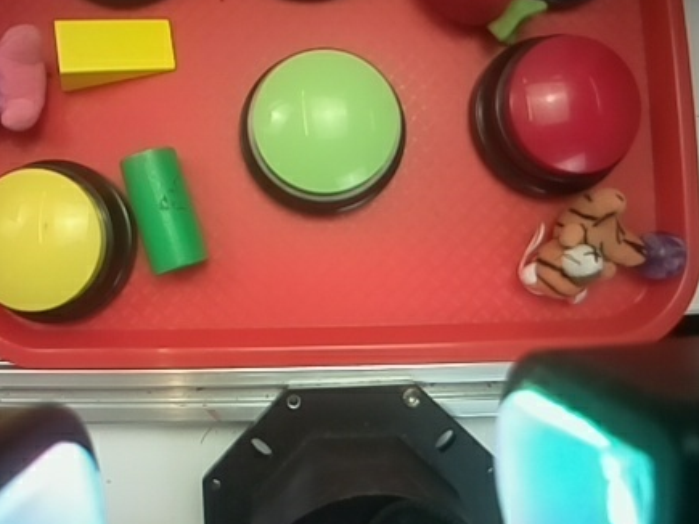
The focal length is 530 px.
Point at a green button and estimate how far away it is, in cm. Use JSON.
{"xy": [325, 114], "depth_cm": 25.0}
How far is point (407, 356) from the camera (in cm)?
27.0
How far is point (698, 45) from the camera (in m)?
0.300
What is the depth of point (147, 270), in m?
0.278
